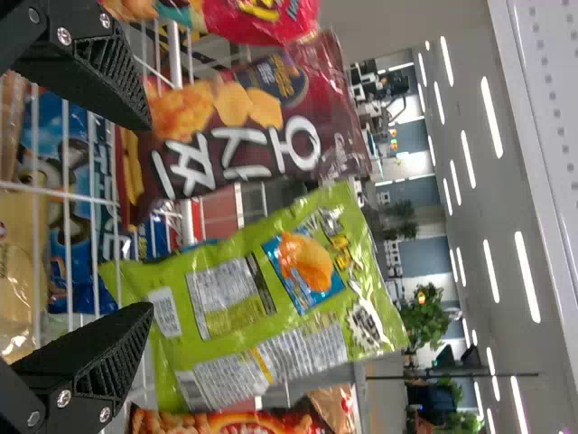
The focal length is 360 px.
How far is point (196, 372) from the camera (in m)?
0.29
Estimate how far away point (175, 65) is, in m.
0.42
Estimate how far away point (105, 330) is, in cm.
12.3
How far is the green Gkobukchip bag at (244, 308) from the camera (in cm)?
31.3
